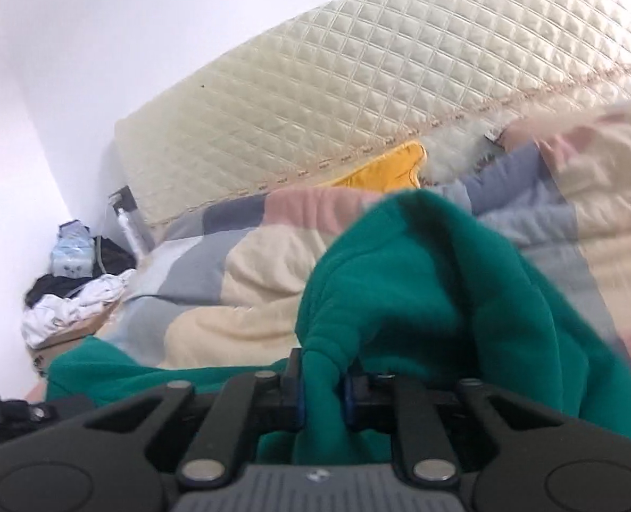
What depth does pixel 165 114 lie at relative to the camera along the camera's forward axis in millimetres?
1010

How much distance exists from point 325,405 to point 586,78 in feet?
3.10

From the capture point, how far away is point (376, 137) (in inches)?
33.94

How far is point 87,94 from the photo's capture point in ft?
3.74

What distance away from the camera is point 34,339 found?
39.49 inches

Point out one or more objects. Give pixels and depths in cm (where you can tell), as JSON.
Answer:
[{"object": "garment", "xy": [420, 295]}, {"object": "yellow cushion", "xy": [391, 167], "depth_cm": 79.6}, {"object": "cream quilted headboard", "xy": [420, 66], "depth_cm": 77.8}]

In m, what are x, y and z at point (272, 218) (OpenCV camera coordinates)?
(-0.078, -0.068, 0.703)

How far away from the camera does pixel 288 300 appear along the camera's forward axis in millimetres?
541

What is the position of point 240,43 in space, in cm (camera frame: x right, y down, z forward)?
(-19.1, -53.6, 88.2)

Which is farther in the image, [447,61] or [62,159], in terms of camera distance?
[62,159]

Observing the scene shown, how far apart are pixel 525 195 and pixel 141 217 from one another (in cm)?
113.1

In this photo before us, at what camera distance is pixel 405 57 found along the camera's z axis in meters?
0.78

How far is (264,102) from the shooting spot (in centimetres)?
91.0

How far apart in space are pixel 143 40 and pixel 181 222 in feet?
2.12

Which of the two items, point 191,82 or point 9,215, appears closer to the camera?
point 191,82

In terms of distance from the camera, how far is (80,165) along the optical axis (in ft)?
4.17

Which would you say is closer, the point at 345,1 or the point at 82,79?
the point at 345,1

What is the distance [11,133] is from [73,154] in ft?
1.04
